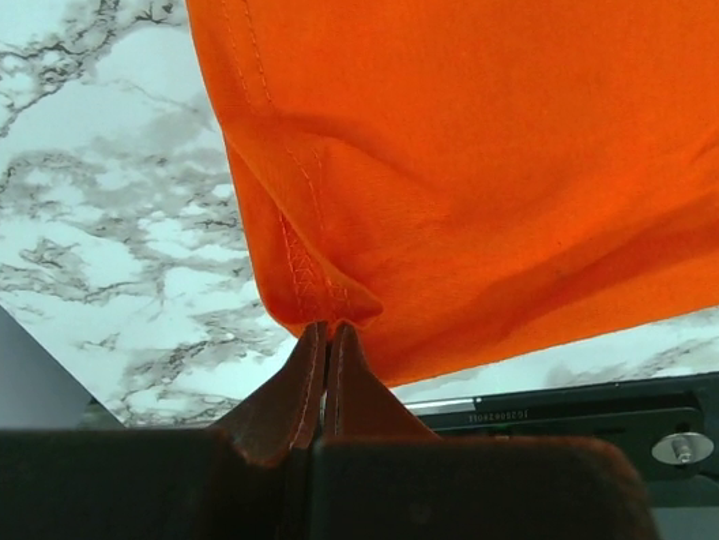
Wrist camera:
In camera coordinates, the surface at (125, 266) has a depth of 0.259 meters.
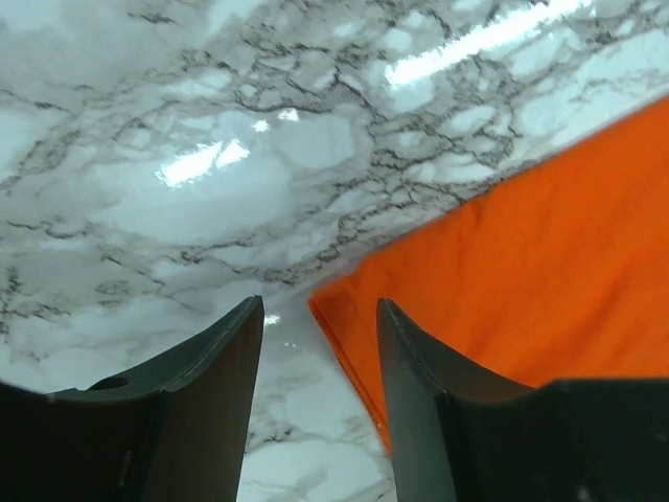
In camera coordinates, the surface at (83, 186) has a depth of 0.167 meters.
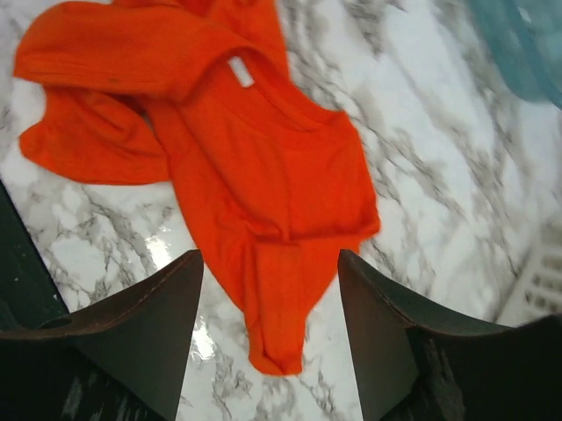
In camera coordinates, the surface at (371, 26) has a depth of 0.346 meters.
